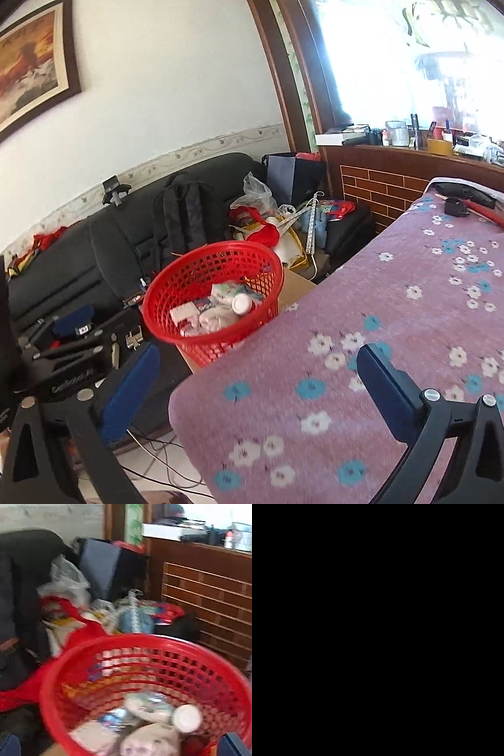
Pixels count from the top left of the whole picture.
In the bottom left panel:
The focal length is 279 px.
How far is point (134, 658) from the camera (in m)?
0.347
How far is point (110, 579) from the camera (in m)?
1.128
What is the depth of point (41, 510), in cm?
126.3
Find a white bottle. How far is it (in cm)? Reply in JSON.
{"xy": [187, 717], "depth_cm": 27.9}
